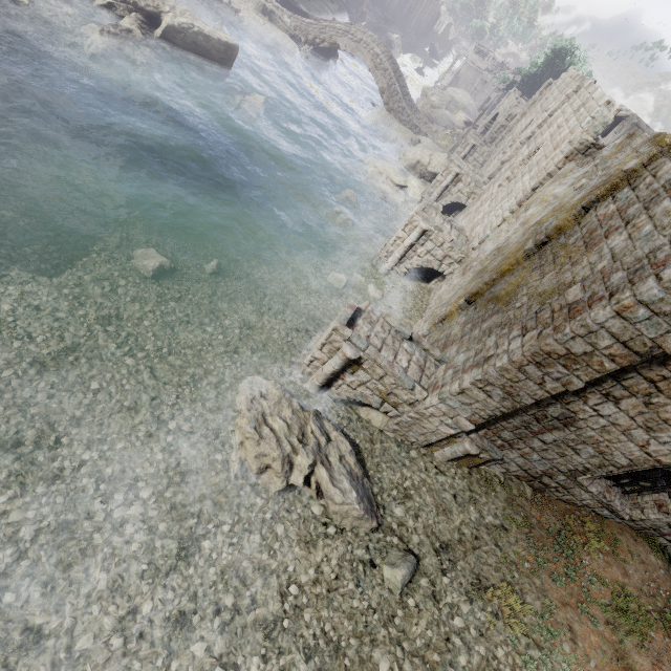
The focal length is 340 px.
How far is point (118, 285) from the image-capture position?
10.9 meters

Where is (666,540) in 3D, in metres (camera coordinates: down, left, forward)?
(5.85, -9.44, 9.58)

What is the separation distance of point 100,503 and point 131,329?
4939mm

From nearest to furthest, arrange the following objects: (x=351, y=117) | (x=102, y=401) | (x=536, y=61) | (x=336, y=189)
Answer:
(x=102, y=401)
(x=336, y=189)
(x=351, y=117)
(x=536, y=61)

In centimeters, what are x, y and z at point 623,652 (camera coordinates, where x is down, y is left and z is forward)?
(718, -652, 760)

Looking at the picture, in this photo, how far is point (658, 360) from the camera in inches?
257

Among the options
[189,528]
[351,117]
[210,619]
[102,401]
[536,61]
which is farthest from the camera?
[536,61]

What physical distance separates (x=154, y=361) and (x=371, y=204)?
17.7m

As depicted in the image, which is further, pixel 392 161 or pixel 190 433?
pixel 392 161

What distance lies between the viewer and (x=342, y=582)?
774cm

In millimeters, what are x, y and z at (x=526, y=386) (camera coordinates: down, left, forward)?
(1167, -4391, 7699)

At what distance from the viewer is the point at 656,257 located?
5.88 metres

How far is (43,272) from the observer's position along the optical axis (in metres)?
10.0

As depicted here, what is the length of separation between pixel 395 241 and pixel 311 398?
983 centimetres

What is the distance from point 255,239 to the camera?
1583 cm

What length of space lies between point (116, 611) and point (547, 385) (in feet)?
32.2

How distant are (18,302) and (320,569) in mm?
10516

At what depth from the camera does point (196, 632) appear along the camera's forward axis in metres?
6.51

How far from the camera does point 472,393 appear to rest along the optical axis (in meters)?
8.43

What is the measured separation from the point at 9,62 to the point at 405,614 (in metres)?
23.5

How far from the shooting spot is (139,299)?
10984mm

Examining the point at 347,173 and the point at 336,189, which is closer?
the point at 336,189
